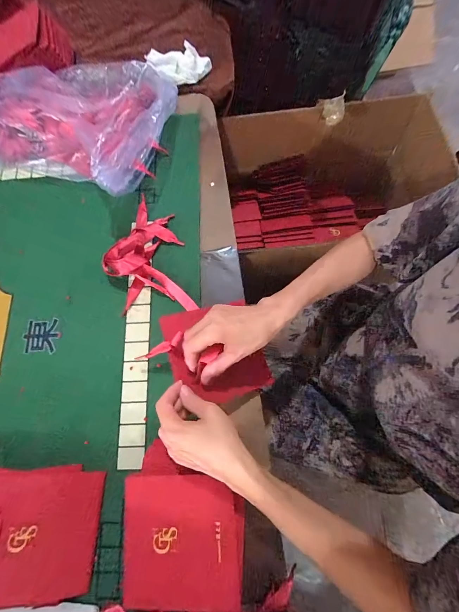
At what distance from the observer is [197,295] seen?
1.544 feet

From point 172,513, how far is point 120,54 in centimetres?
86.1

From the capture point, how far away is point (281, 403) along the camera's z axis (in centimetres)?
53.2

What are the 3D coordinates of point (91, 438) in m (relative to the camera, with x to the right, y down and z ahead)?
(-0.207, 0.200, 0.409)

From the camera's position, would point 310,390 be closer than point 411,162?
Yes

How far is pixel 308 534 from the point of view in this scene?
269 millimetres

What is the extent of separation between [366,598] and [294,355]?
0.352m

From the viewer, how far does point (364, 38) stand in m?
0.662

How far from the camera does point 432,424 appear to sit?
0.283 meters

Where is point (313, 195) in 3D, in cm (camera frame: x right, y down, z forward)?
(25.1, -33.1, 81.4)

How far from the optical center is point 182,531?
33.3 cm

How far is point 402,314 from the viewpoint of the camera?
13.52 inches

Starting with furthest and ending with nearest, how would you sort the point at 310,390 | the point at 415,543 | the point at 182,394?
the point at 415,543 → the point at 310,390 → the point at 182,394

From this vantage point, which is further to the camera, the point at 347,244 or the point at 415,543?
the point at 415,543

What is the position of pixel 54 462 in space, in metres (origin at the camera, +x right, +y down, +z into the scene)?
(-0.252, 0.225, 0.390)

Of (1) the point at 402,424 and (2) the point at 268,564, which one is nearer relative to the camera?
(1) the point at 402,424

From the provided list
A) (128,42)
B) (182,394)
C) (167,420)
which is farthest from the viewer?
(128,42)

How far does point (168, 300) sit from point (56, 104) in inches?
16.10

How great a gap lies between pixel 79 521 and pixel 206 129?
2.176ft

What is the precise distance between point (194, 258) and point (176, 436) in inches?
11.42

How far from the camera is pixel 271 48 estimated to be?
0.697m

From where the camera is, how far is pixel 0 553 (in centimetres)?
33.4

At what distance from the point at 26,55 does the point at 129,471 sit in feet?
2.429
